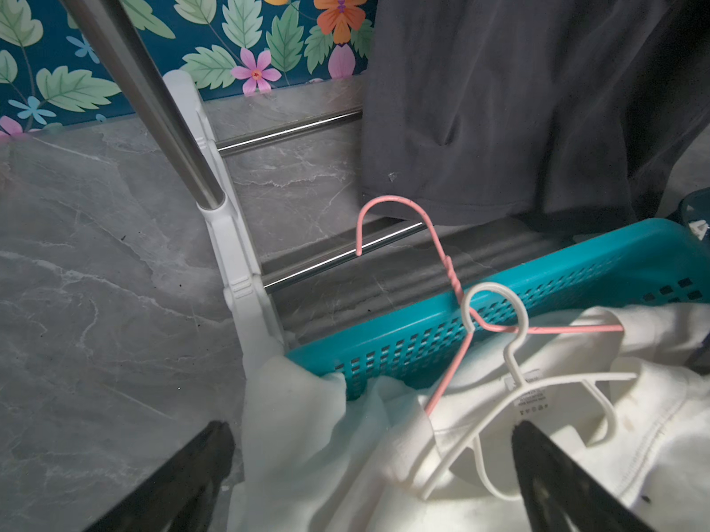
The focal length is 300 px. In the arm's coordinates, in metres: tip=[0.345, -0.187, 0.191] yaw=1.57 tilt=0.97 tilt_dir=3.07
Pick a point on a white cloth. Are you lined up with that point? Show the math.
White cloth: pixel (341, 460)
Going straight down, the gripper lands at: (361, 437)
Error right in the image ≈ -0.011 m
Error up in the image ≈ -0.010 m
Image right, in the arm's axes = (cos(yaw), sin(yaw)) = (cos(1.57), sin(1.57)) = (0.001, 1.000)
Image up, in the arm's axes = (-sin(yaw), cos(yaw)) = (-1.000, 0.001)
Move = error right × image right + error up × image up = -0.011 × (0.001, 1.000) + (-0.010) × (-1.000, 0.001) = (0.010, -0.011) m
Target = tip + move = (0.345, -0.187) + (0.010, -0.011) = (0.355, -0.198) m
Length of the move = √(0.010² + (-0.011)²) = 0.015 m
Lined up (within 0.02 m)? 0.015 < 0.02, so yes
